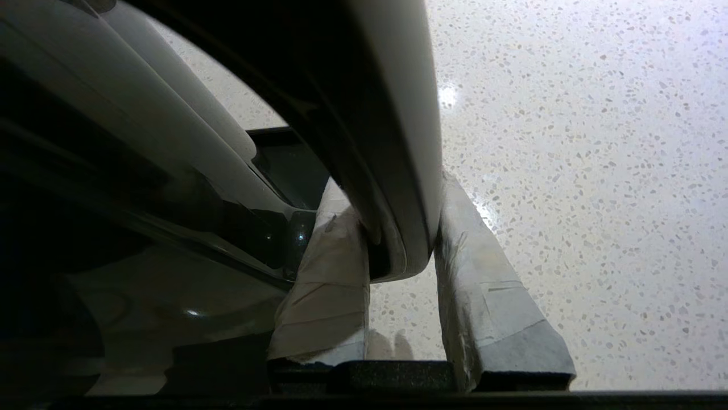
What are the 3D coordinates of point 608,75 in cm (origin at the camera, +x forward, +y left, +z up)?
(27.2, -18.3, 9.9)

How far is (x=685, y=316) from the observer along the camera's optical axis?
0.207 meters

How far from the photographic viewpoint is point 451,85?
28.9cm

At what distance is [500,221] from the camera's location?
243 mm

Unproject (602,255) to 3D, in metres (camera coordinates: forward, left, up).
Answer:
(0.225, -0.147, -0.030)

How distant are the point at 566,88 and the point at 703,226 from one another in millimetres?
127

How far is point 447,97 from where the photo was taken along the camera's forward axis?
28.5 cm

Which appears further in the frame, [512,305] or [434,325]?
[434,325]

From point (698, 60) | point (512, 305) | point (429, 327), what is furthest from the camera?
point (698, 60)

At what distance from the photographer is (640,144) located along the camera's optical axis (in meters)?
0.248

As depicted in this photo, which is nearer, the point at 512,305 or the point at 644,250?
the point at 512,305

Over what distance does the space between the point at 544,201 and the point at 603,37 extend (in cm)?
15.2

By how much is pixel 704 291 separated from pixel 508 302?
0.216 meters

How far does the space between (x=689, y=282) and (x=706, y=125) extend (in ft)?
0.372

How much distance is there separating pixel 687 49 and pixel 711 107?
0.052 m

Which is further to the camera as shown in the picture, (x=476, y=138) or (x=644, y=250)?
(x=476, y=138)

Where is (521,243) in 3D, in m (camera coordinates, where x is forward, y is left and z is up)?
(0.236, -0.100, -0.024)

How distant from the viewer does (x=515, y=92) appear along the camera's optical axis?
279 mm

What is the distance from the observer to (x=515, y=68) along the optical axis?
288 millimetres

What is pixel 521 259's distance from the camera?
0.231 meters

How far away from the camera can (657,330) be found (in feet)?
0.677

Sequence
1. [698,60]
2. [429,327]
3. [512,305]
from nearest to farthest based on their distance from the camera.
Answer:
[512,305] < [429,327] < [698,60]

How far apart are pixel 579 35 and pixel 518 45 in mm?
47
